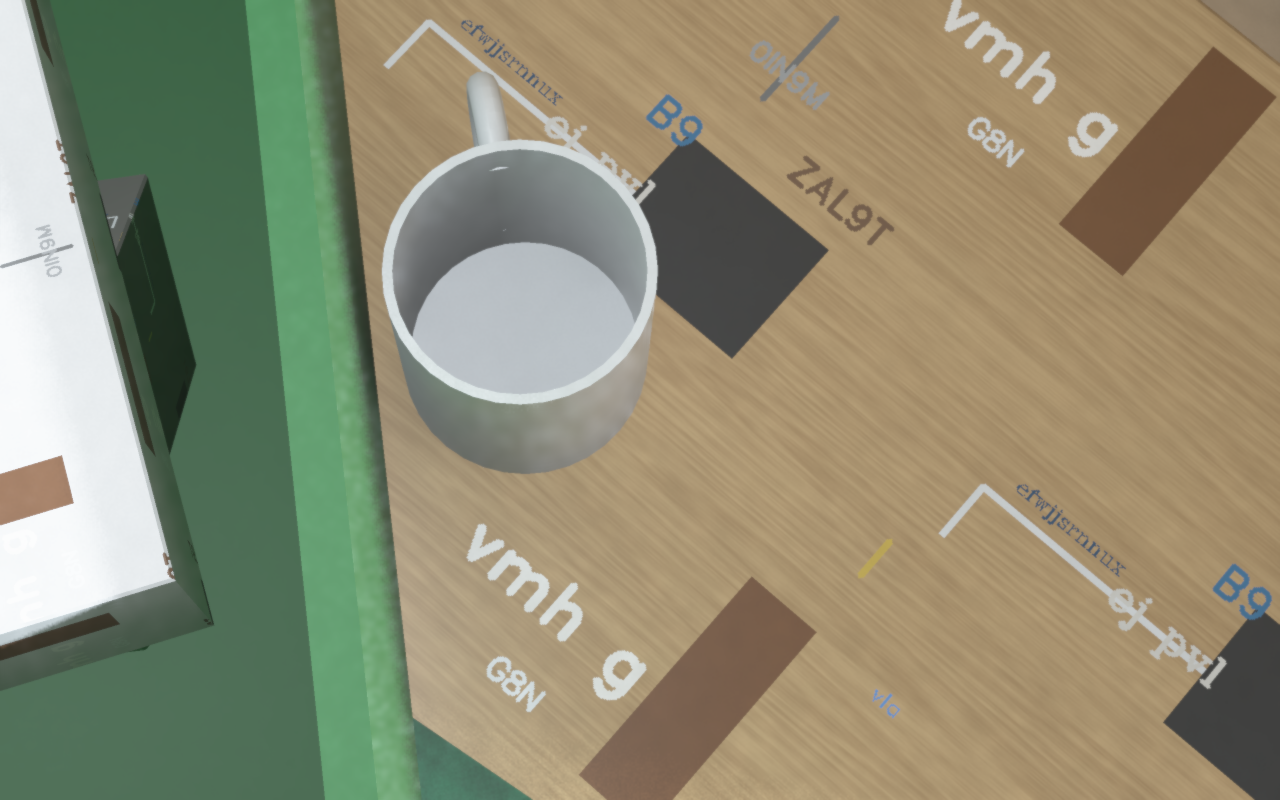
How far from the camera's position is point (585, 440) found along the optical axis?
819mm

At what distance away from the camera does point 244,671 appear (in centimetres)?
82.1

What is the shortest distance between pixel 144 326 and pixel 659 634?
0.200 meters

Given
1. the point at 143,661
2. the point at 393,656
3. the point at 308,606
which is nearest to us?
the point at 308,606

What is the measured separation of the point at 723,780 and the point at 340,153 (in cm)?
23.3

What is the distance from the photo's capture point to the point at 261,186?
0.859m

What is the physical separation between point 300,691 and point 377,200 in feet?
0.548

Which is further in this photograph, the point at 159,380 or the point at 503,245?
the point at 503,245

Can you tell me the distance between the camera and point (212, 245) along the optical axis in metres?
0.854

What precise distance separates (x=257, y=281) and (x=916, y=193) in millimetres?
223

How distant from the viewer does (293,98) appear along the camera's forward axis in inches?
25.12

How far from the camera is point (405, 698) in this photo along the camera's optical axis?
789 mm

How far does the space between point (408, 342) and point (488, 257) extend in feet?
0.364

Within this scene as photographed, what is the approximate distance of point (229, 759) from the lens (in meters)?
0.815

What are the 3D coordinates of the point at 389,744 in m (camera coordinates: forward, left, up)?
(0.673, 0.066, -0.090)

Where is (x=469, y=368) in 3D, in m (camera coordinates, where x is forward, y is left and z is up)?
(0.847, 0.056, 0.010)

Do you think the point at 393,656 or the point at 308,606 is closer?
the point at 308,606

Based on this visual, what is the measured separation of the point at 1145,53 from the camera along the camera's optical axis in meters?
0.884

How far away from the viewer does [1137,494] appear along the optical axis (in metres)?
0.848

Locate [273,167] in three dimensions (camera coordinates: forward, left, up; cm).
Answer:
(63.4, 9.0, 5.7)

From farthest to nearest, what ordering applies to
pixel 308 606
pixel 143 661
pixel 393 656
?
1. pixel 143 661
2. pixel 393 656
3. pixel 308 606

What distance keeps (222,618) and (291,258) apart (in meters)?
0.228

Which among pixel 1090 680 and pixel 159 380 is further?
pixel 1090 680
